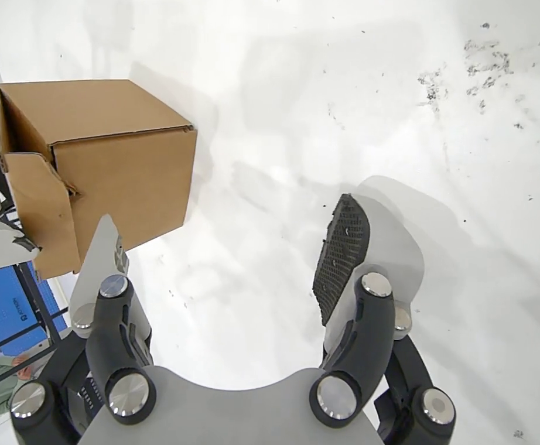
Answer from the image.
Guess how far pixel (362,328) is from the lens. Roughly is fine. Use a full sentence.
From where the picture was taken, pixel (362,328) is about 0.08 m away.

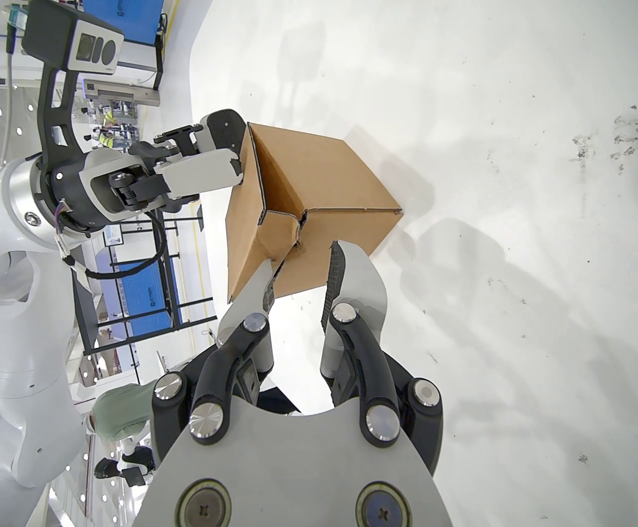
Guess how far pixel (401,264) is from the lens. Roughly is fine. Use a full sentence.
From where the picture was taken, pixel (401,264) is about 0.16 m away.

